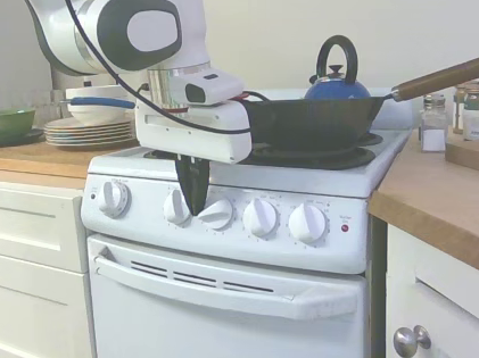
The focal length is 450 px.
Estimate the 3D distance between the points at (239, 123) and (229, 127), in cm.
1.9
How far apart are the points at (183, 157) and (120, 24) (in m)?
0.225
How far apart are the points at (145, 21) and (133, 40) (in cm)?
2.6
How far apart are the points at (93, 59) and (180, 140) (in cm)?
16.9
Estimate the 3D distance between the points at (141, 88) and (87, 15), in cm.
18.7
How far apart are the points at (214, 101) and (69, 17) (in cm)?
19.4
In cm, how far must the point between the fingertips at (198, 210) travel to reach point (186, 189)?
3.9
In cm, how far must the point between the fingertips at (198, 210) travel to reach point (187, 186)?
4.3
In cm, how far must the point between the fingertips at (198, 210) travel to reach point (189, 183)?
4.7
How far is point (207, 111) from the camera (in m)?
0.560
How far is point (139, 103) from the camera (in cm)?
66.2
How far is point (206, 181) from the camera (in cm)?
64.6
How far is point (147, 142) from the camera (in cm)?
67.3
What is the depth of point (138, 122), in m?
0.675
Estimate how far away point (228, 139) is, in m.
0.556
